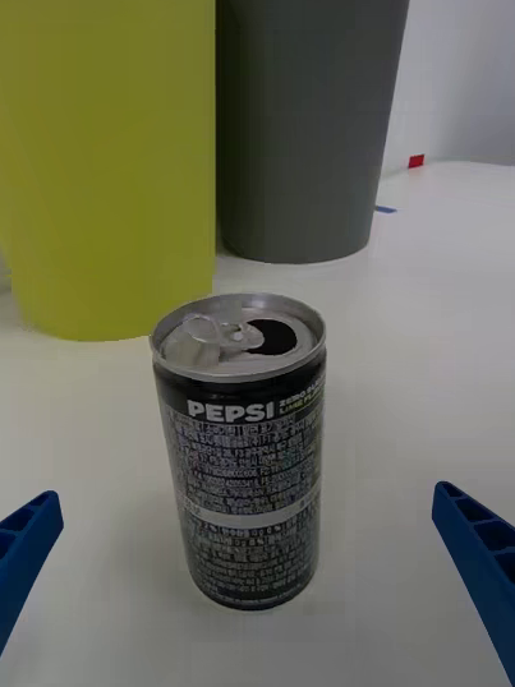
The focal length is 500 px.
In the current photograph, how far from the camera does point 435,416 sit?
10.64 inches

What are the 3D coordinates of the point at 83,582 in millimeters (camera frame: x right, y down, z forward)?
(-67, 93, 189)

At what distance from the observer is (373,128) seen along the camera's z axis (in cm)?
44.2

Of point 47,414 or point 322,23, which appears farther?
point 322,23

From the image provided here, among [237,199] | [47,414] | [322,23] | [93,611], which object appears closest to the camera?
[93,611]

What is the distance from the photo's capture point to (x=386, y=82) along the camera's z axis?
1.398 ft

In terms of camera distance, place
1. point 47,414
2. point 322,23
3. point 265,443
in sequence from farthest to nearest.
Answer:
point 322,23 > point 47,414 > point 265,443

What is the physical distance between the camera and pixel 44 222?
317mm

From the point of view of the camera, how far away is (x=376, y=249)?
50.8 centimetres

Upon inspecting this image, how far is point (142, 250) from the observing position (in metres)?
0.34

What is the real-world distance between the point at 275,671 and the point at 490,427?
0.546ft

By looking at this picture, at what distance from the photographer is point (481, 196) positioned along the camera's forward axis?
2.173 ft

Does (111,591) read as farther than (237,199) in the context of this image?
No

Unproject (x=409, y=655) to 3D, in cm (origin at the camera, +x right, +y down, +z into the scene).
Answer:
(4.9, 10.1, 15.9)

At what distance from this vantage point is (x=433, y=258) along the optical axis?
0.48 meters

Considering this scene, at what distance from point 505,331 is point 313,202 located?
199 mm

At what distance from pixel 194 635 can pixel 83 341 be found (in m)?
0.25

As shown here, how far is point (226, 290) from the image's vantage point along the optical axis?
17.34 inches

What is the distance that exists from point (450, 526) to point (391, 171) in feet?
2.50

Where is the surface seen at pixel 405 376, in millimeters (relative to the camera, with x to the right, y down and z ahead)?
(91, 20, 309)

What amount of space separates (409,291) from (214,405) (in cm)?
32.3

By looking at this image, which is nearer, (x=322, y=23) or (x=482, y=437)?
(x=482, y=437)

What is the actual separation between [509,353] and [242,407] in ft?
0.83
